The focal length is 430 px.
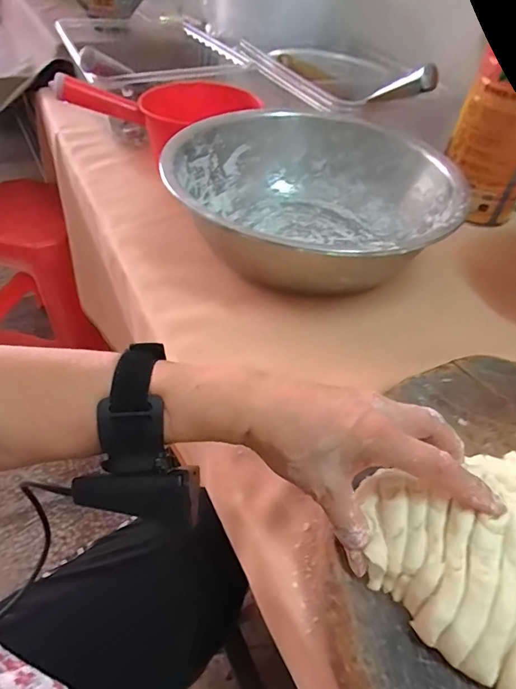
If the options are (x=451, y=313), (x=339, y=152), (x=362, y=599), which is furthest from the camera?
(x=339, y=152)

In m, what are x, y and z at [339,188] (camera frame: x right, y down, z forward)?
(0.124, -0.235, 0.656)

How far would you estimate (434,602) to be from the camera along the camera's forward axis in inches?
8.98

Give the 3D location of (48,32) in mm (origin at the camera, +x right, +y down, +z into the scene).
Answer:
(-441, -658, 917)

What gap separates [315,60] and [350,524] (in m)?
0.804

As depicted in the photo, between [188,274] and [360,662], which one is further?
[188,274]

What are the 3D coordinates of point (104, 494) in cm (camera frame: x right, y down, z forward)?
(-9.4, 9.2, 26.6)

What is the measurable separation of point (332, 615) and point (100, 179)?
0.627 metres

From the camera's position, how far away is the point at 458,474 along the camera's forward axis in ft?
0.771

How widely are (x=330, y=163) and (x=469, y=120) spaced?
19.0cm

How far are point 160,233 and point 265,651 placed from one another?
0.818 m

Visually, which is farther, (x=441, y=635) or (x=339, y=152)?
(x=339, y=152)

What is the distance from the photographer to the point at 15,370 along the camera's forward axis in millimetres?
236

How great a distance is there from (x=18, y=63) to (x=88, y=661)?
129.4 cm

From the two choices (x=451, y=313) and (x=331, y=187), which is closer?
(x=451, y=313)

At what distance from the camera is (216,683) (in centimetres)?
81.6

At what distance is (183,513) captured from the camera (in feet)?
1.414

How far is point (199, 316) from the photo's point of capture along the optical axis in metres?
0.463

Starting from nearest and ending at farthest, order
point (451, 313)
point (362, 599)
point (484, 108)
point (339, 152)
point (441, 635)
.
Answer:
1. point (441, 635)
2. point (362, 599)
3. point (451, 313)
4. point (484, 108)
5. point (339, 152)

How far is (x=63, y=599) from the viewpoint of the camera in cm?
38.5

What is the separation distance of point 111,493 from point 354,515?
14.6 cm

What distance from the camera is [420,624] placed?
0.233 meters

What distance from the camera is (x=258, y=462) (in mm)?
342
